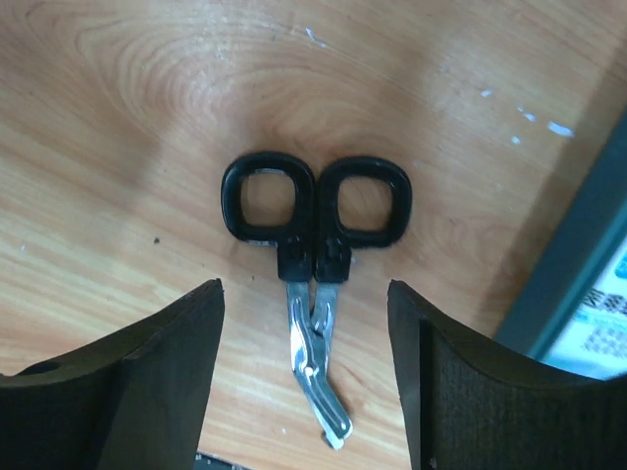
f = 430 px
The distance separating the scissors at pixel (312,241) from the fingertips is 1.7 centimeters.
